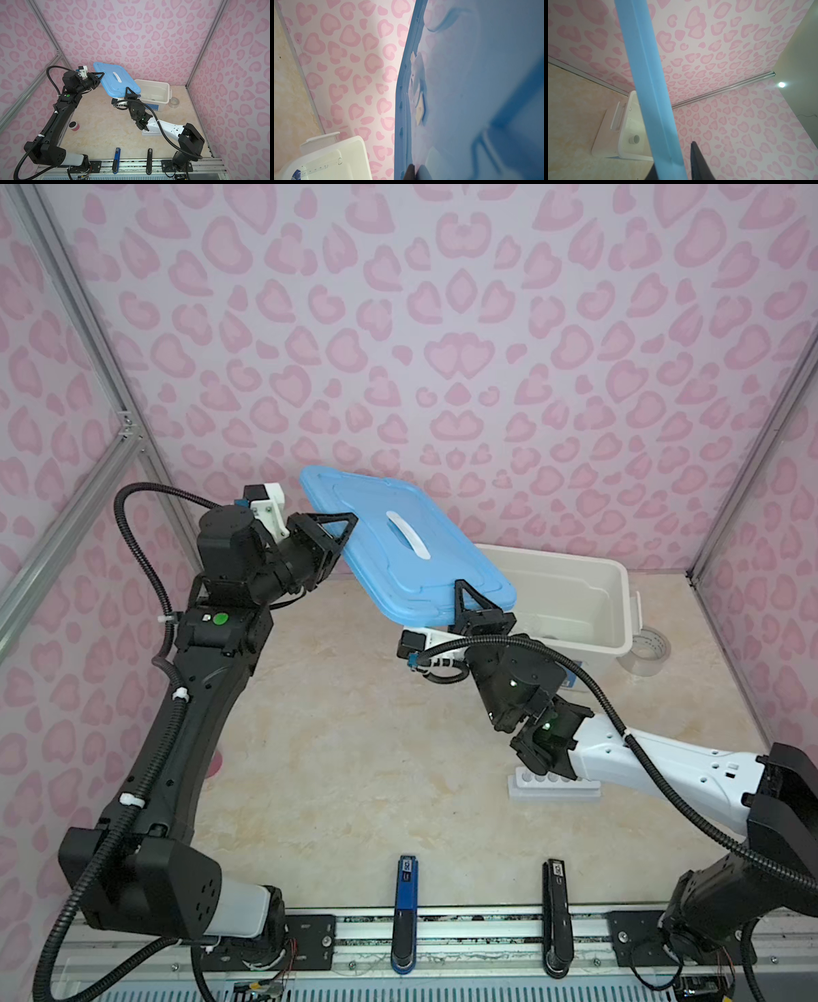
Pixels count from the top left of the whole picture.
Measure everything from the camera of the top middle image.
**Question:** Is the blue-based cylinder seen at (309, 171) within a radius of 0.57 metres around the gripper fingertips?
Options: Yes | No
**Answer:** Yes

